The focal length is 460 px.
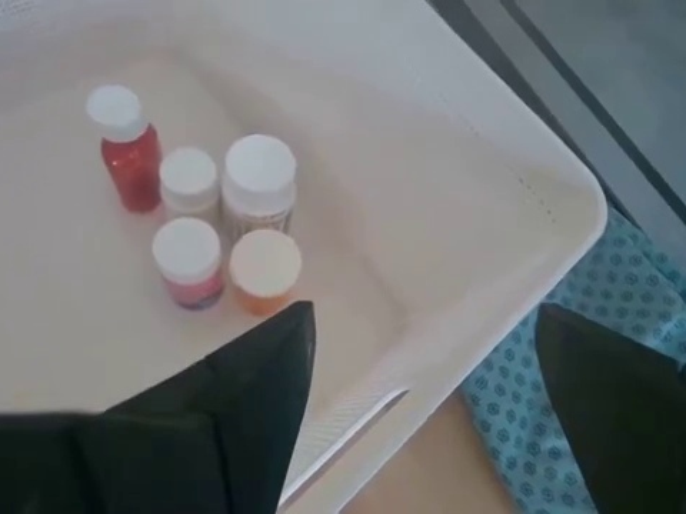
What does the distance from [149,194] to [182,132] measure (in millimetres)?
83

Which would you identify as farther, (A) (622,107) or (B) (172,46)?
(A) (622,107)

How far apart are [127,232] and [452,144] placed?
0.255m

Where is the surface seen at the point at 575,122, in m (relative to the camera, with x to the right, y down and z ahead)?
(0.889, -0.517, 1.702)

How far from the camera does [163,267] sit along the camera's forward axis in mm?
280

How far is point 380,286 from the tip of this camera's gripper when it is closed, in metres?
0.278

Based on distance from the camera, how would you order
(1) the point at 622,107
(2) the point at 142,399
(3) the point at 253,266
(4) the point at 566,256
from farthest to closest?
(1) the point at 622,107 > (3) the point at 253,266 > (4) the point at 566,256 > (2) the point at 142,399

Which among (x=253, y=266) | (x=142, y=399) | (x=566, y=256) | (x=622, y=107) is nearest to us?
(x=142, y=399)

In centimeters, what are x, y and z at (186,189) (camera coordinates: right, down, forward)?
(-10.0, -4.4, 30.7)

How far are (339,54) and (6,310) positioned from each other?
0.917 feet

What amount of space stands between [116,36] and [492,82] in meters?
0.322

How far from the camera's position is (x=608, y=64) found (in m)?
1.857

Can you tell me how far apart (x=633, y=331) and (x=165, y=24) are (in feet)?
1.461

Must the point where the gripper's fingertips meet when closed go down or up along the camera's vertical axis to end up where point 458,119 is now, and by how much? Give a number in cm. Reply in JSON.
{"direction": "up", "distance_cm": 8.8}

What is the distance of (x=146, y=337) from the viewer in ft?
1.108

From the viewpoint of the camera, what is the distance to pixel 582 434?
81mm

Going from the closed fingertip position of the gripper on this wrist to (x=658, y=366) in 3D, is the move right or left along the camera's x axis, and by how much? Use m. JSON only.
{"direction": "right", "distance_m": 0.029}

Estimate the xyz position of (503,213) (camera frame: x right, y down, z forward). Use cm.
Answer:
(8.2, -2.2, 23.2)

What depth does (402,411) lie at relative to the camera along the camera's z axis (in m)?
0.142

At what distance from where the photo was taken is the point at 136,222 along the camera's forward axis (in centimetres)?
36.9

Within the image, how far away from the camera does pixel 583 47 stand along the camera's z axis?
1.871 meters

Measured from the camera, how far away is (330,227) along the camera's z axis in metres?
0.400

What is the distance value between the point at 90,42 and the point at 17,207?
0.139 metres

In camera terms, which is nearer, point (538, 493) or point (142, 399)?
point (142, 399)

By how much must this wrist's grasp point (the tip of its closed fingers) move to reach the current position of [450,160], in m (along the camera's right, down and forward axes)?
(0.040, -0.071, 0.142)

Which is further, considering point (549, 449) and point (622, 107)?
point (622, 107)

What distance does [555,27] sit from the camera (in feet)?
6.185
